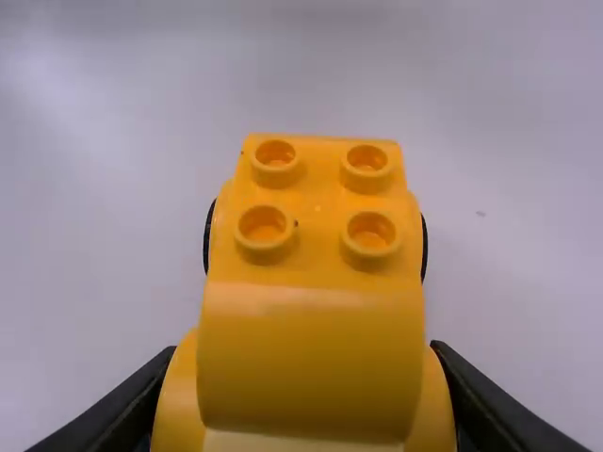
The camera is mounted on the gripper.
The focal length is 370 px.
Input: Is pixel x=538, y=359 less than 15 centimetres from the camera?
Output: Yes
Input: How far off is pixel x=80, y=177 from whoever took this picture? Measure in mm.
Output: 157
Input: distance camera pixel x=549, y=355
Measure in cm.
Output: 10.5
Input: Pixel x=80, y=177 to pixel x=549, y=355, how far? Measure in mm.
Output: 184
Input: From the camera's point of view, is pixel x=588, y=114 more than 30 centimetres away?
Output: No
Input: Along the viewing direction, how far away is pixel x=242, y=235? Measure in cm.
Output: 6.2
